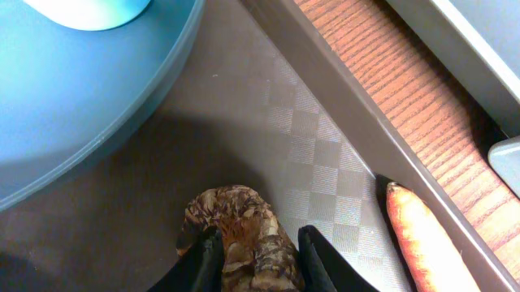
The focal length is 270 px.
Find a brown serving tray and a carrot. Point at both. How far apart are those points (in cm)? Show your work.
Brown serving tray: at (325, 163), depth ≈ 12.5 cm
Carrot: at (422, 244), depth ≈ 10.6 cm
Gap in the image plane ≈ 4.7 cm
Depth gap = 12.5 - 10.6 = 1.9 cm
Distance = sqrt(gap in the image plane^2 + depth gap^2) = sqrt(4.7^2 + 1.9^2) = 5.1 cm
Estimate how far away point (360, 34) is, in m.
0.139
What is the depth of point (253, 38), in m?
0.133
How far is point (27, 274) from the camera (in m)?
0.106
